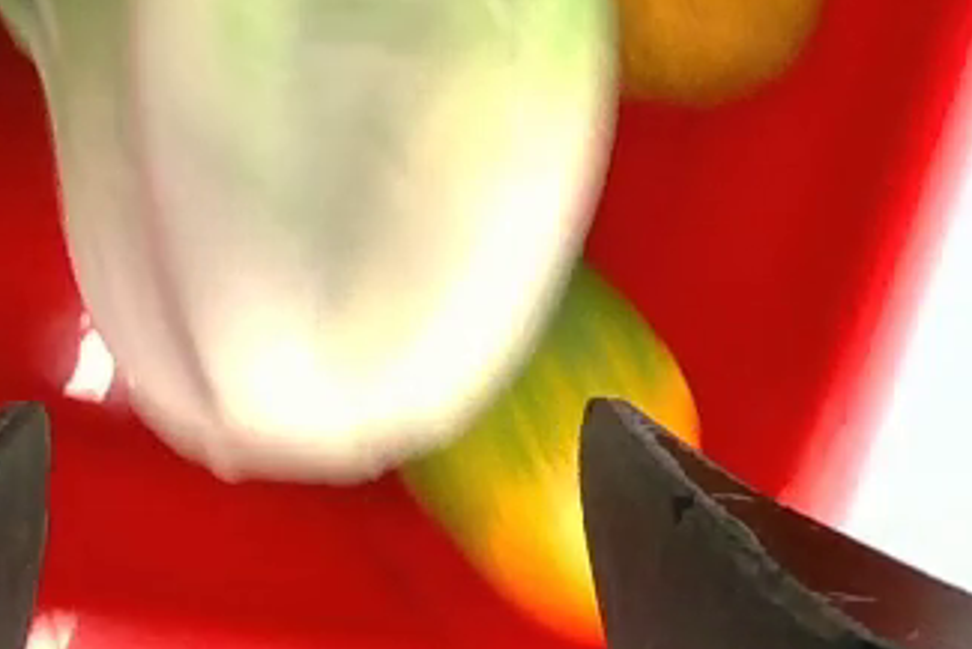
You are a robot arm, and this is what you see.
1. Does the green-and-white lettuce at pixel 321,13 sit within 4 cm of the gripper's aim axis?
yes
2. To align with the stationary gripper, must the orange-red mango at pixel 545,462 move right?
no
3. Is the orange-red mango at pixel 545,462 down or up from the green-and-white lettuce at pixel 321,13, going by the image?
down
